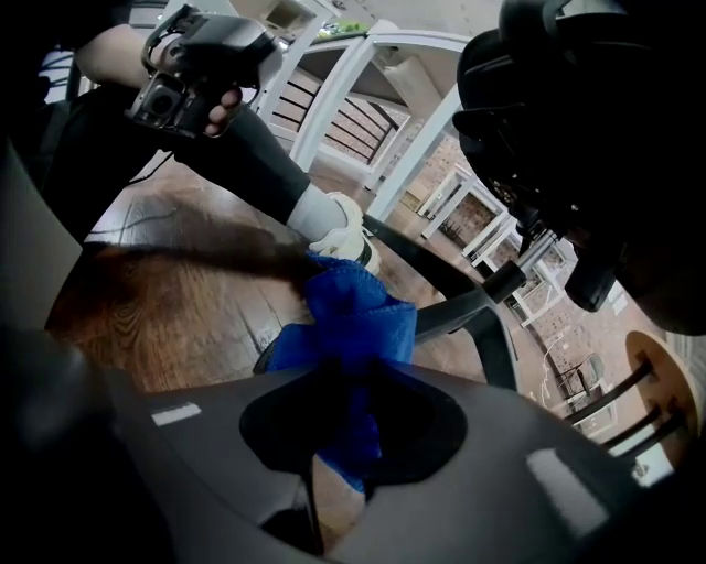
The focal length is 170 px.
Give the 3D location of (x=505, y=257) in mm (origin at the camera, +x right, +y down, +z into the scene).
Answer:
(2105, -274, 1835)

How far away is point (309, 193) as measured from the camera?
0.225 metres

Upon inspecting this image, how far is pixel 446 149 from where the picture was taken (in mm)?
1964

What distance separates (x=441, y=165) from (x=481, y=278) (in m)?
1.801

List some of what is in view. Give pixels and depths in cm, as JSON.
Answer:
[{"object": "chair legs", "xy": [441, 275], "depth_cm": 29.8}, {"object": "cloth", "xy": [359, 313], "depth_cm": 10.3}]

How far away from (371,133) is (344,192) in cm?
223.2

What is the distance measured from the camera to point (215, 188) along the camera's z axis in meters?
0.317

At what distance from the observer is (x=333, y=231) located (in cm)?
25.1

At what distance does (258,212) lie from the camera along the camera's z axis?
348 mm

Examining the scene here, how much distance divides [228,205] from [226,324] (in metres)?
0.289

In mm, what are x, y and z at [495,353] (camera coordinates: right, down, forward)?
(228, 123, 206)

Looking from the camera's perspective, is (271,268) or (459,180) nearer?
(271,268)

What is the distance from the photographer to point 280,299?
0.238 metres

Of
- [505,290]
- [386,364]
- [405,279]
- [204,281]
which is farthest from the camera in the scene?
[405,279]

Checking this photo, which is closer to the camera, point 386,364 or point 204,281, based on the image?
point 386,364

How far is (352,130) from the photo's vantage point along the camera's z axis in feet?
6.411

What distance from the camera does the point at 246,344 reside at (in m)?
0.170

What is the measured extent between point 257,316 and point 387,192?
0.465 meters
